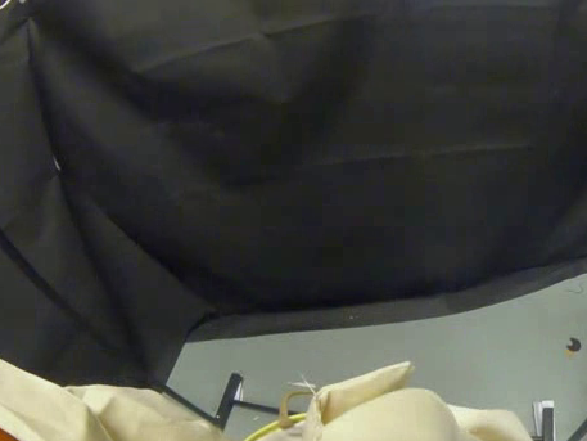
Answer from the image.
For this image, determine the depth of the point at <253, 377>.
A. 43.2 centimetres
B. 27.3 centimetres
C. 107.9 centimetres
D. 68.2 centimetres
C. 107.9 centimetres
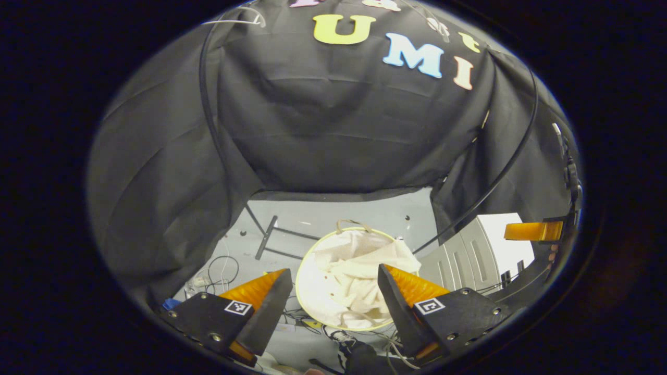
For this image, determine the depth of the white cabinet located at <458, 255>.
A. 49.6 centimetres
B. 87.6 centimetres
A. 49.6 centimetres
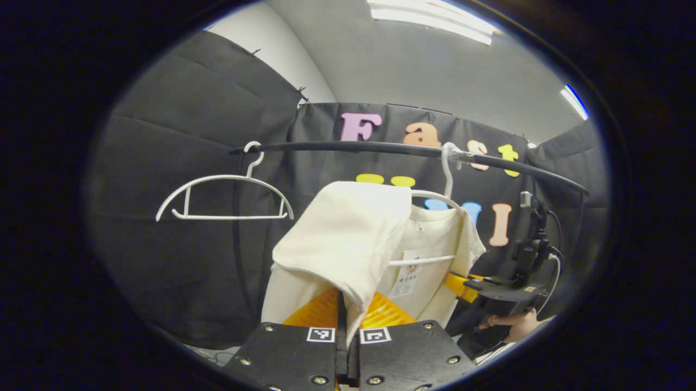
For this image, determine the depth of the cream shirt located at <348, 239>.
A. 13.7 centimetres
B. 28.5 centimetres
A. 13.7 centimetres
